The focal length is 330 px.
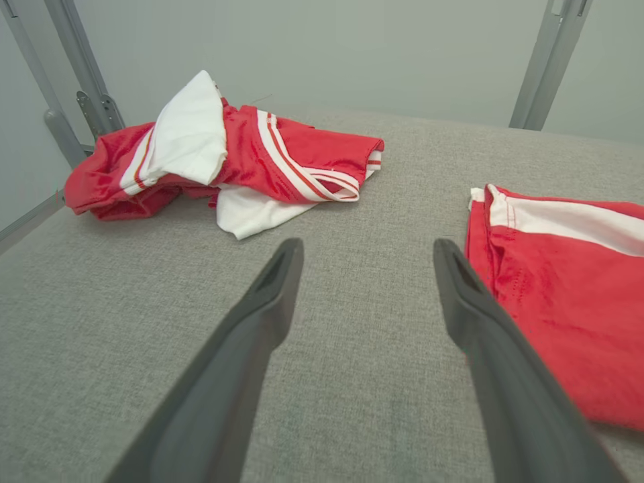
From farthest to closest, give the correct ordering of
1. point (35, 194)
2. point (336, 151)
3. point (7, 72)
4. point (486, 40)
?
point (35, 194), point (7, 72), point (486, 40), point (336, 151)

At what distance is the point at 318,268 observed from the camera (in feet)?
0.703

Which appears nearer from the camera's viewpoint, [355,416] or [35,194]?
[355,416]

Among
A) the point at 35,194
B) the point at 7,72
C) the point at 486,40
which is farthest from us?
the point at 35,194

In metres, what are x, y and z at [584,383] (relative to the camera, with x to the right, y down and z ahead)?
(0.120, 0.066, 0.137)

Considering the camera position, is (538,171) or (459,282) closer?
(459,282)

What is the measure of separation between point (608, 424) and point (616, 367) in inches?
1.10

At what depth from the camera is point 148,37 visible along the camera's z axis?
28.88 inches

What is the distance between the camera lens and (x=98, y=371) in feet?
0.590

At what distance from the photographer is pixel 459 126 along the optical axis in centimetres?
38.3

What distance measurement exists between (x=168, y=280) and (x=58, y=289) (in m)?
0.071

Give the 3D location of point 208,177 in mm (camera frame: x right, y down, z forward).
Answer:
(-73, -42, 221)

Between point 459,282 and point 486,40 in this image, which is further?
point 486,40

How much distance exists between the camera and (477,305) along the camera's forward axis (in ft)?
0.251

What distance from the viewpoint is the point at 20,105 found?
2.292 ft

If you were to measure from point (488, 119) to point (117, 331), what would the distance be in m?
0.728

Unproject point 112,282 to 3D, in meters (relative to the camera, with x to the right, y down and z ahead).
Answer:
(-0.133, 0.026, 0.222)

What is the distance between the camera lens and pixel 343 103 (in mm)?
720

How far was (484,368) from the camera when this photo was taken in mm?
69

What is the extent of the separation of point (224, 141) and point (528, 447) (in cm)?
24.8

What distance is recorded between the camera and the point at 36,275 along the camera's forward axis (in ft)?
0.768

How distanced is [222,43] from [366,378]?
76.5 centimetres

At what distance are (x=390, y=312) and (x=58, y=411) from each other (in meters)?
0.172
